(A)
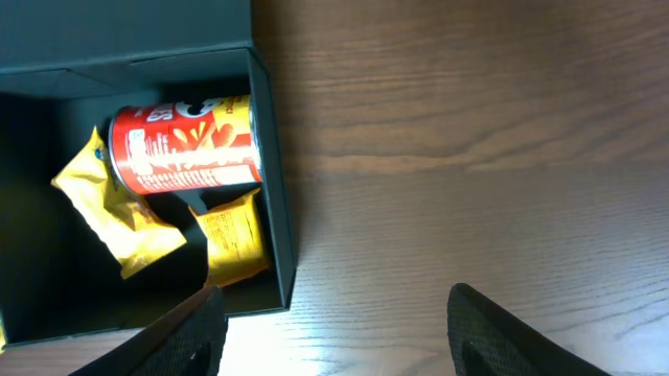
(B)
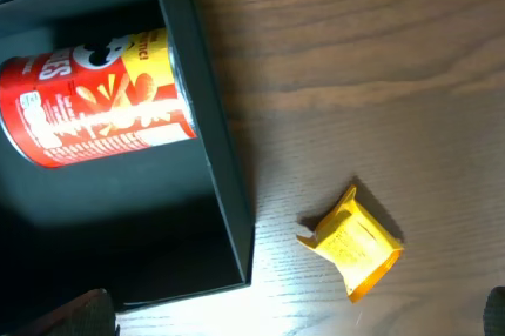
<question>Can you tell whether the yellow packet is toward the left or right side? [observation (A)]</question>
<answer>Left</answer>
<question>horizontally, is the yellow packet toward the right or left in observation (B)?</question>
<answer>Right</answer>
